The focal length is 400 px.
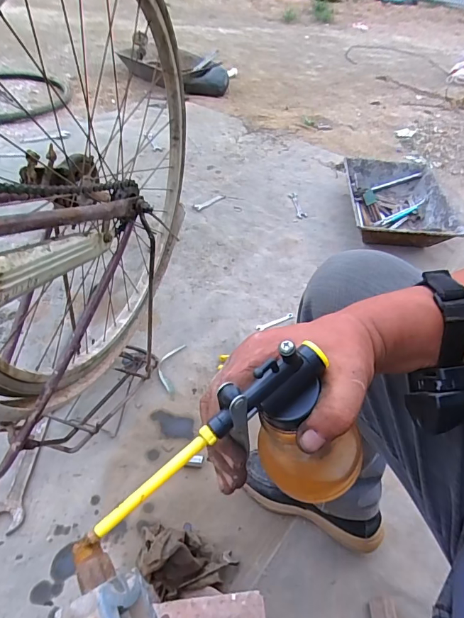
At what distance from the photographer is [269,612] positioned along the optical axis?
0.617 metres

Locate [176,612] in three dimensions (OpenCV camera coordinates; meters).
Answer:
(-0.073, 0.399, 0.523)

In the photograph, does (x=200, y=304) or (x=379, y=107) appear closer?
(x=200, y=304)

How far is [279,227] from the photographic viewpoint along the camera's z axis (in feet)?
4.408

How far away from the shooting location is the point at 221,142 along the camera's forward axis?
5.872ft

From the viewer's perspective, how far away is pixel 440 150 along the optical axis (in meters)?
1.724

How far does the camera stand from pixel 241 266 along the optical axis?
1.201 meters

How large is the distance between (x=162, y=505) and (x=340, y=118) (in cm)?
192.9

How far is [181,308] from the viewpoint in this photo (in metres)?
1.047

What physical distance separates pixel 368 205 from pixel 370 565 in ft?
3.545

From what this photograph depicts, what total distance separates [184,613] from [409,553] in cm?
39.1

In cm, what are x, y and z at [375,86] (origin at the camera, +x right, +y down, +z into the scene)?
(82.2, -127.7, 228.4)

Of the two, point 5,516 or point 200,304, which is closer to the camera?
point 5,516

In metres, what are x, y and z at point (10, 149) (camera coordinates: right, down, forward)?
(-0.890, -0.641, 1.608)

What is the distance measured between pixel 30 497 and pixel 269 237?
3.118 feet

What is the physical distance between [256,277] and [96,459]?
649 mm

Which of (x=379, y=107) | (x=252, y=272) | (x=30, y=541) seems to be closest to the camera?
(x=30, y=541)

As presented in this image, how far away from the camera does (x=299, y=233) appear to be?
1329mm

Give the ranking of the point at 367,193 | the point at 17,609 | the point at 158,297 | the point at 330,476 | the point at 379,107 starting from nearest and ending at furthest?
the point at 330,476, the point at 17,609, the point at 158,297, the point at 367,193, the point at 379,107

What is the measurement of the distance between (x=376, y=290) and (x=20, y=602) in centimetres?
68.8

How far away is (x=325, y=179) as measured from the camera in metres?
1.596

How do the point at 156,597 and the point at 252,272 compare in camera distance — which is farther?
the point at 252,272

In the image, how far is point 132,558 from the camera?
0.659 meters
